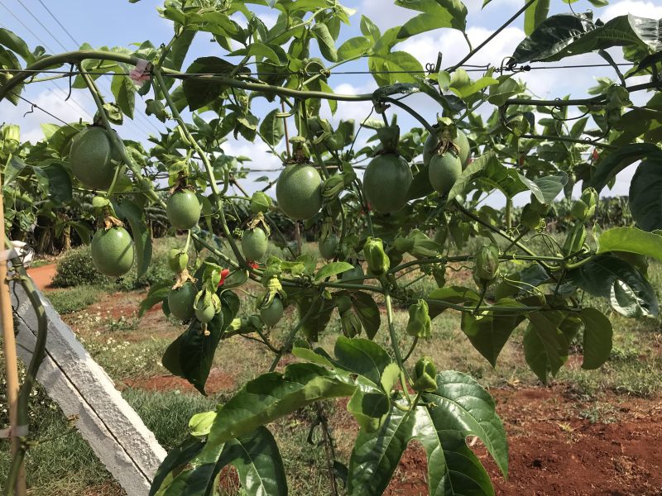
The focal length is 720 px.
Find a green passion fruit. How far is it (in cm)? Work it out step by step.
Pixel: (93, 158)
Opposite edges: (89, 126), (98, 188)
Span in pixels = sqrt((98 - 89)^2 + (188 - 126)^2) = 63 px
Physical span ≈ 6.6 cm
Distance from the camera = focal length * physical span / span in pixels = 720 * 6.6 / 63 = 75.4 cm
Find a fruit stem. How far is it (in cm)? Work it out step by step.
Pixel: (207, 168)
Opposite edges: (157, 69), (248, 269)
Span in pixels = sqrt((248 - 157)^2 + (269 - 69)^2) = 220 px
Physical span ≈ 22.2 cm
Distance from the camera = focal length * physical span / span in pixels = 720 * 22.2 / 220 = 72.7 cm
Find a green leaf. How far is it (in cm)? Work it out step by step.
Pixel: (200, 345)
Opposite edges: (179, 375), (235, 295)
Span in pixels = sqrt((235 - 179)^2 + (375 - 295)^2) = 98 px
Physical span ≈ 10.7 cm
Distance from the camera = focal length * physical span / span in pixels = 720 * 10.7 / 98 = 78.6 cm
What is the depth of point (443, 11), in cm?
85.2
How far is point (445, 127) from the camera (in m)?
0.727
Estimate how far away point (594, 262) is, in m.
0.752
